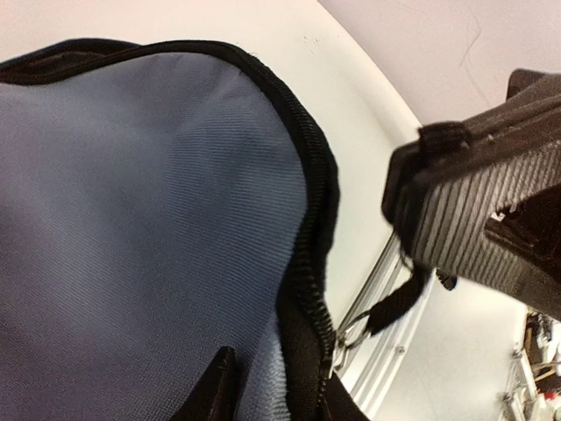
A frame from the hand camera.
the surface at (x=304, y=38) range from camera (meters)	0.427
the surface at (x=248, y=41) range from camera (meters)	0.355
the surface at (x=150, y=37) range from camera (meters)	0.278
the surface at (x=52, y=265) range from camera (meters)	0.132
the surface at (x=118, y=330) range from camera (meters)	0.132
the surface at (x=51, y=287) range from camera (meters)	0.128
